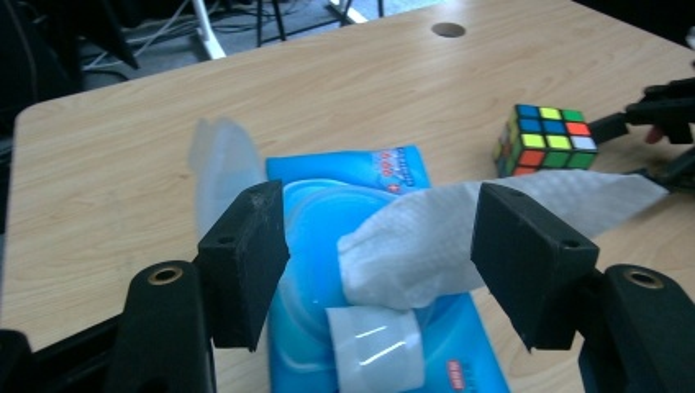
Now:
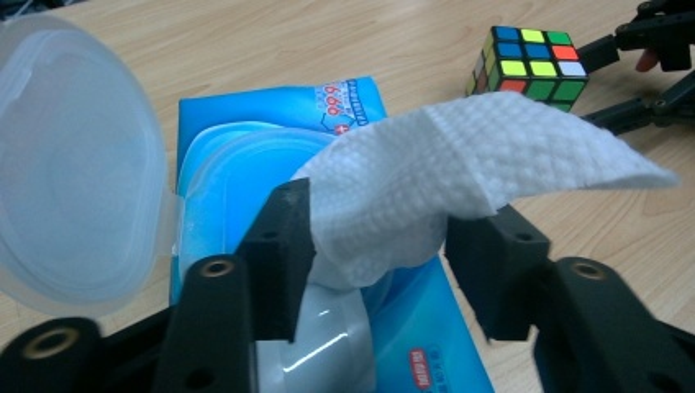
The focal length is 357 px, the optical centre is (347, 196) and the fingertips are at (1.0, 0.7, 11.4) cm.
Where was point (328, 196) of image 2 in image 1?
[386, 240]
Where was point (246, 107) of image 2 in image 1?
[319, 167]
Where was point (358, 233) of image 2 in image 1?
[419, 269]
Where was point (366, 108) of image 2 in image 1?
[412, 171]
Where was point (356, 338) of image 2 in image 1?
[411, 346]
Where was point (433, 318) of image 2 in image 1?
[465, 339]
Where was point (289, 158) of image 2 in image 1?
[354, 209]
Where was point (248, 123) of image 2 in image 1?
[321, 180]
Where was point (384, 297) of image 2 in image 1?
[428, 319]
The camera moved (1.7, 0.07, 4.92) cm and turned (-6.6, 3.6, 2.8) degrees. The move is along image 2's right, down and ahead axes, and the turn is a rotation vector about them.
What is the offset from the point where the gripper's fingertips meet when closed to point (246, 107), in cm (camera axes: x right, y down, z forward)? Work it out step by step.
In image 1: (319, 167)
Lens distortion: small
Corrected for the turn = (319, 167) rotated by (6.6, -3.6, -2.8) degrees = (293, 127)
Parallax in x = 293 - 246 = 47 px
Pixels from centre = 293 - 347 = -54 px
Depth = (focal length * move right - pixels from centre * move ahead) / parallax = (357 * 1.7 - (-54) * 4.92) / 47 = (606.9 - (-265.68)) / 47 = 872.58 / 47 = 18.6 cm
Right of the camera = (x - centre x) * depth / focal length = (246 - 347) * 18.6 / 357 = -5.3 cm
Down from the camera = (y - centre y) * depth / focal length = (107 - 196) * 18.6 / 357 = -4.6 cm
From the fingertips = (right, down, depth) - fingertips = (-5.3, -4.6, 18.6) - (1.0, 0.7, 11.4) = (-6.3, -5.3, 7.2) cm
Would the fingertips close on that exact spot? no
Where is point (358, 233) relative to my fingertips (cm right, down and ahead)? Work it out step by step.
In image 1: (419, 269)
Lens distortion: small
Corrected for the turn = (419, 269) rotated by (6.6, -3.6, -2.8) degrees = (397, 223)
Parallax in x = 397 - 358 = 39 px
Pixels from centre = 397 - 347 = 50 px
Depth = (focal length * move right - pixels from centre * move ahead) / parallax = (357 * 1.7 - 50 * 4.92) / 39 = (606.9 - 246) / 39 = 360.9 / 39 = 9.3 cm
Right of the camera = (x - centre x) * depth / focal length = (358 - 347) * 9.3 / 357 = 0.3 cm
Down from the camera = (y - centre y) * depth / focal length = (233 - 196) * 9.3 / 357 = 1.0 cm
From the fingertips = (right, down, depth) - fingertips = (0.3, 1.0, 9.3) - (1.0, 0.7, 11.4) = (-0.7, 0.3, -2.1) cm
Would the fingertips close on that exact spot? yes
